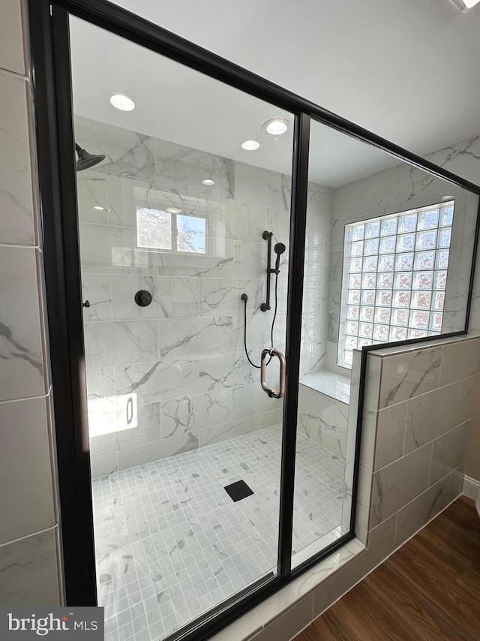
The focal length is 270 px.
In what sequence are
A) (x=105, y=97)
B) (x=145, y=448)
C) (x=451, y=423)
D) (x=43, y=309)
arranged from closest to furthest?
(x=43, y=309) → (x=105, y=97) → (x=451, y=423) → (x=145, y=448)

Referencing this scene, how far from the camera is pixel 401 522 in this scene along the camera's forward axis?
1.49 m

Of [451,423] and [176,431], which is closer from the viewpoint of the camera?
[451,423]

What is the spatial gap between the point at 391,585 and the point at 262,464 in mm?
934

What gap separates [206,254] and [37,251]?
62.2 inches

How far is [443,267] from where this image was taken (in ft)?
5.61

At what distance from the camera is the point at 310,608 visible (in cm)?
115

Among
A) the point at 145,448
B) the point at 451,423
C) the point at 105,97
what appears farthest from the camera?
the point at 145,448

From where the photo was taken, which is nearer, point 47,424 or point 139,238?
point 47,424

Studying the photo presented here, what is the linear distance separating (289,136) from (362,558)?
6.45 feet

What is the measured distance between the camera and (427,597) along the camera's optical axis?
1256 millimetres

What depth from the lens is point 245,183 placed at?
2131 millimetres

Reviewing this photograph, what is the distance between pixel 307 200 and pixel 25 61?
34.1 inches

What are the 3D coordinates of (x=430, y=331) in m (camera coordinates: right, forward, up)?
(1.18, 1.67, -0.07)

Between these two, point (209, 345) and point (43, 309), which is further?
point (209, 345)

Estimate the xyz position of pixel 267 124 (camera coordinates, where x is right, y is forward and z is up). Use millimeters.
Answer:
(145, 1421, 1036)

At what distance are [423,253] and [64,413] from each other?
199 cm

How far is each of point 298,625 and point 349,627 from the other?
0.75ft

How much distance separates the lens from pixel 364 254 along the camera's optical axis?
1822 mm

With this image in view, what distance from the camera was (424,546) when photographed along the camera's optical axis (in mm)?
1515

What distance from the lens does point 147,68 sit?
1134 millimetres

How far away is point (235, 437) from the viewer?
2.35 m

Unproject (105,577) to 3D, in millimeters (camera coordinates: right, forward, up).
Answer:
(-621, 1241, -1185)
